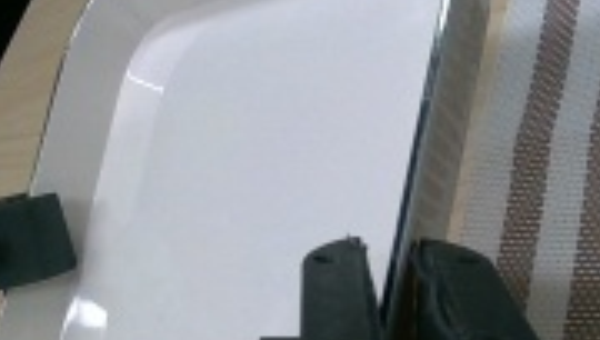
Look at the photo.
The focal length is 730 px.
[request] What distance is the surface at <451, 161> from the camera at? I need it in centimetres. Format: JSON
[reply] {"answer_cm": 12.4}
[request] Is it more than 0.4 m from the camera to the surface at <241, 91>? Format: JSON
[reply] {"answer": false}
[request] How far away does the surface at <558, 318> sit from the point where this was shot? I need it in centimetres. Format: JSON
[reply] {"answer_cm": 17.7}
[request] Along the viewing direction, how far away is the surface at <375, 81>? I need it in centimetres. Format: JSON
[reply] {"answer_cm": 17.2}
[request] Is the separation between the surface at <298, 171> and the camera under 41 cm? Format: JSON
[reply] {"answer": true}
